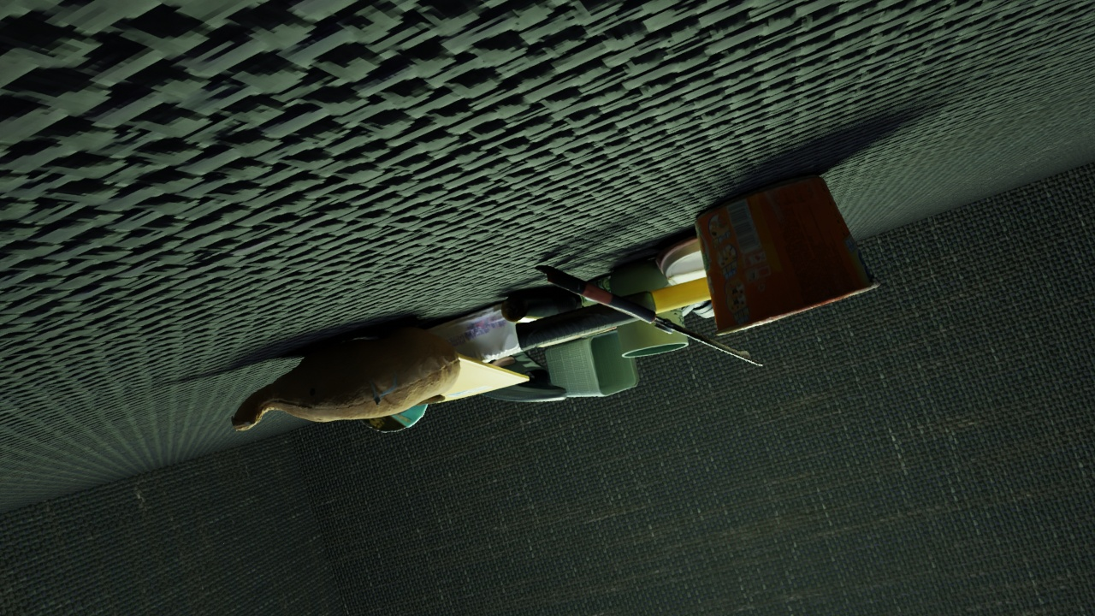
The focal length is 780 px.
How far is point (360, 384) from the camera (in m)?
0.743
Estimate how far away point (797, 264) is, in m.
0.663
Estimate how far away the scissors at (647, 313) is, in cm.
72.9
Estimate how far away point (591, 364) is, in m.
1.159
